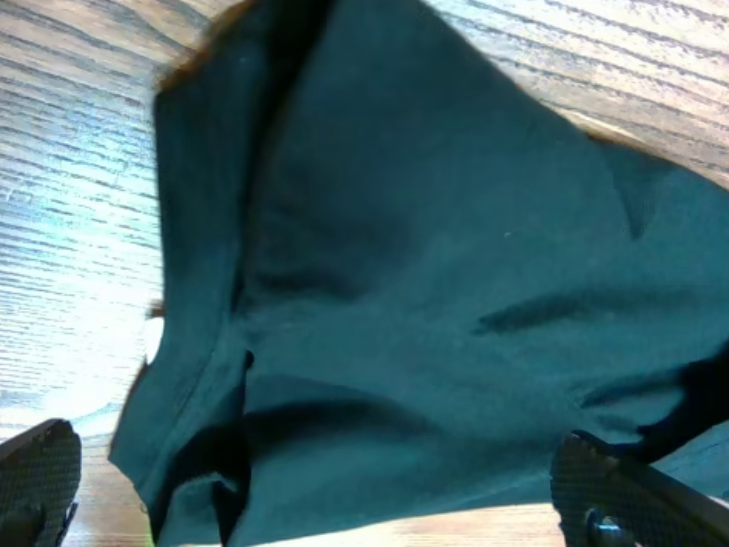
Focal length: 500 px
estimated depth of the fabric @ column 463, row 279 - 6.5 inches.
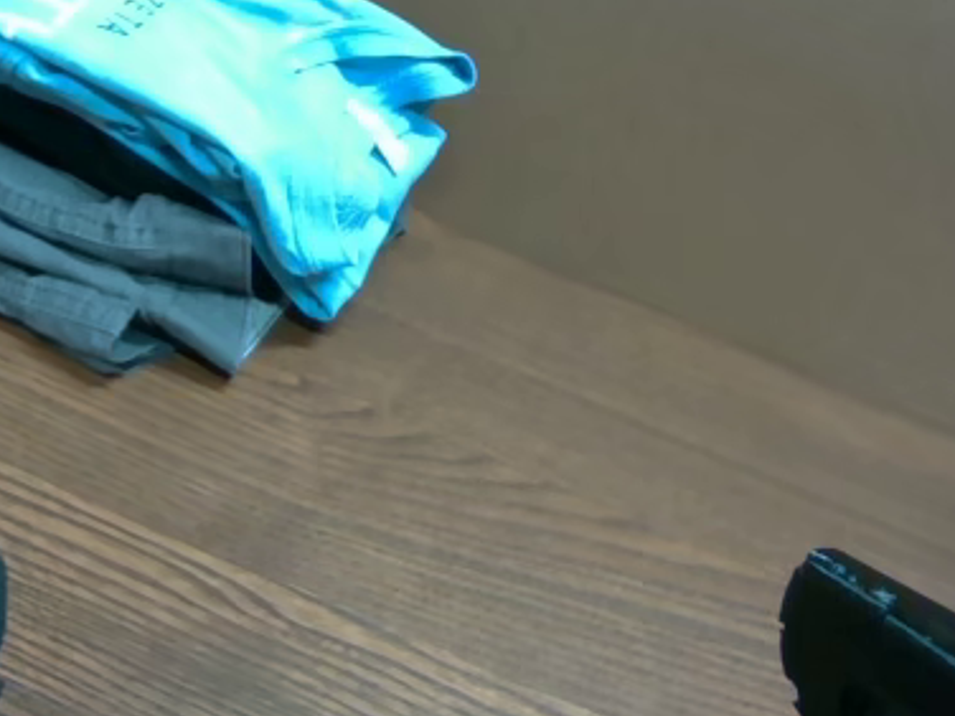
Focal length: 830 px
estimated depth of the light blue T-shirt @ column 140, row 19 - 15.4 inches.
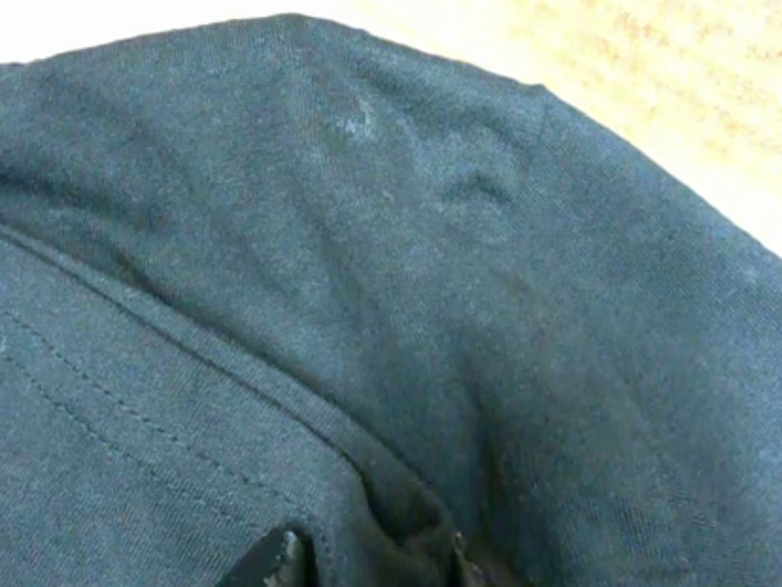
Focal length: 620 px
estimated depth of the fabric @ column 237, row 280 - 4.5 inches.
